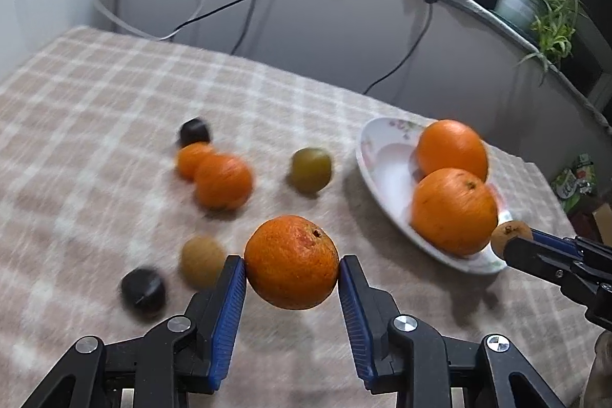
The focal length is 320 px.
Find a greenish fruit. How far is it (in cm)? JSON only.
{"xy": [310, 170], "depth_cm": 22.2}
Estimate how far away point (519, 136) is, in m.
0.633
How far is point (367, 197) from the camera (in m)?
0.256
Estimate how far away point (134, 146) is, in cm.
20.9
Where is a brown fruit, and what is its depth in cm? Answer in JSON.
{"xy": [509, 234], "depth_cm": 15.6}
